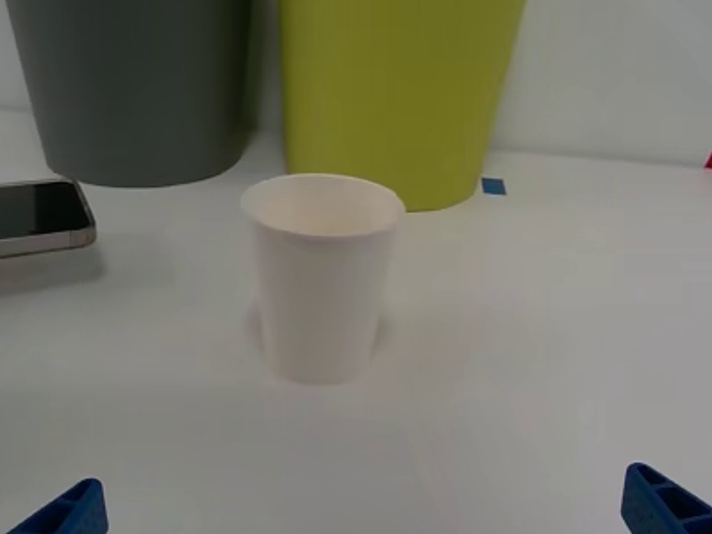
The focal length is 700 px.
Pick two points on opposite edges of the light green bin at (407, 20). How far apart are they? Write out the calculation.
Actual size ≈ 16.9 cm
Opposite edges: (280, 16), (515, 45)
Apparent size = √((515 − 280)² + (45 − 16)²) = 237 px
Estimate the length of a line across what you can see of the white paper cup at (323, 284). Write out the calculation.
Actual size ≈ 10.1 cm
Opposite edges: (323, 174), (323, 384)
Apparent size = 384 − 174 = 210 px
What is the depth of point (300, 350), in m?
0.320
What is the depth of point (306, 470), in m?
0.283
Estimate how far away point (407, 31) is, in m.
0.451
